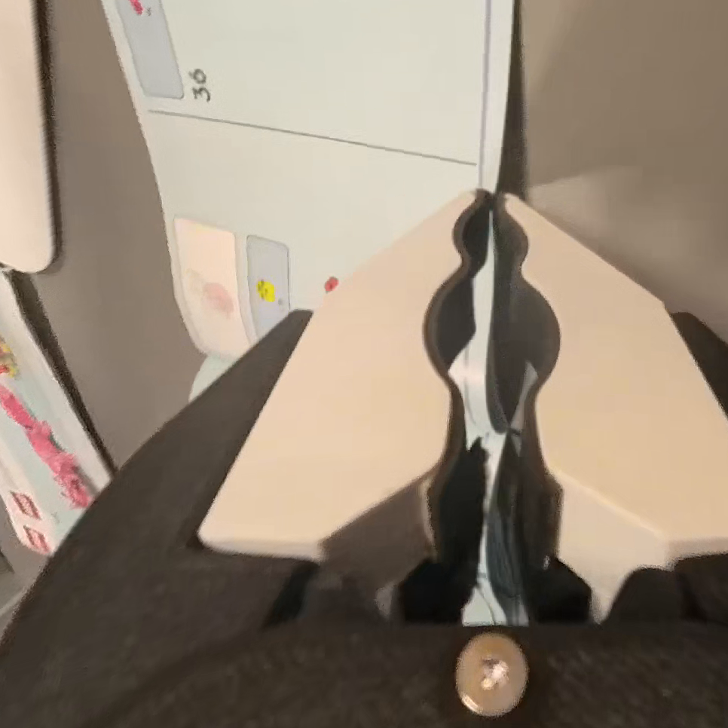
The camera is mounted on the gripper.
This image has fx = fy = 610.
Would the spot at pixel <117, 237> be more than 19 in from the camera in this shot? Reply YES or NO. NO
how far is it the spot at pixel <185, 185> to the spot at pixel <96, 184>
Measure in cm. 4.6 cm
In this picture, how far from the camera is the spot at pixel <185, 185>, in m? 0.209 m
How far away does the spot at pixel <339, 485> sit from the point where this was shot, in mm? 75 mm
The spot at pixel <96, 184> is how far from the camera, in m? 0.237 m
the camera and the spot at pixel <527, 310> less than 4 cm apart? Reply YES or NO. NO
